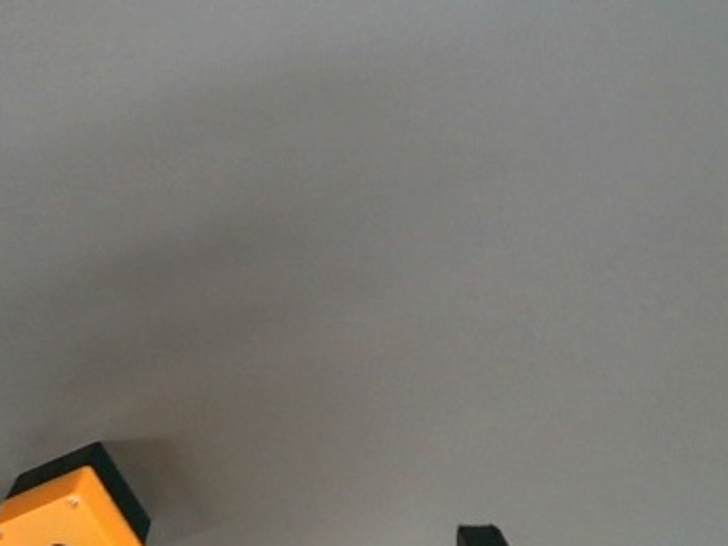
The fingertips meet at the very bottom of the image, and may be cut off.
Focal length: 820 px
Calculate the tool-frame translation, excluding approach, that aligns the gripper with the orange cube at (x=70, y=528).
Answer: To center the orange cube at (x=70, y=528) on the tool axis, the gripper moves 113 mm to the left and 163 mm down.
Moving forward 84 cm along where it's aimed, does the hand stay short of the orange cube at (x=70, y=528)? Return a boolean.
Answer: False
